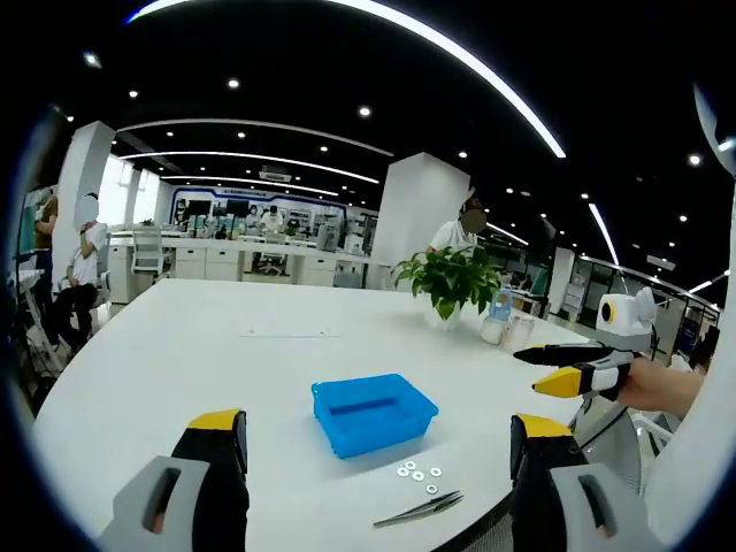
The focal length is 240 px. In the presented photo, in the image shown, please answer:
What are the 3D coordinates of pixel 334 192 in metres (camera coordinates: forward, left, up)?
(5.315, 1.132, 2.468)

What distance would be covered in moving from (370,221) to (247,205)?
2.738m

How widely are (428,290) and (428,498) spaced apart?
67.7 centimetres

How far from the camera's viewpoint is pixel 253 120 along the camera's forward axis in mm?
2458

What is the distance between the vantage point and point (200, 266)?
2.000 meters

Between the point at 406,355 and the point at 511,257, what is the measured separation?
5.077m

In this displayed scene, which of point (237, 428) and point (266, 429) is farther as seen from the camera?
point (266, 429)

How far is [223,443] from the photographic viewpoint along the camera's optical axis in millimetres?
63

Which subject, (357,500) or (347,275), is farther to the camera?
(347,275)

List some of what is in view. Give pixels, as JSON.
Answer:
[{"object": "white table", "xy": [174, 346]}]

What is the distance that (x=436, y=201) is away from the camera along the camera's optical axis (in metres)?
3.025

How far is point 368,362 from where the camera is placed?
1.817ft

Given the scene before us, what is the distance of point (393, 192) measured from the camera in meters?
3.346

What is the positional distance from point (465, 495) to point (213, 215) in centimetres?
585.9

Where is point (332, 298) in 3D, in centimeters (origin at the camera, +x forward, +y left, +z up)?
(102.9, 20.9, -0.8)

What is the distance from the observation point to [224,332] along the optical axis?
0.520m

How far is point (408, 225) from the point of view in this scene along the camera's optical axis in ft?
9.771
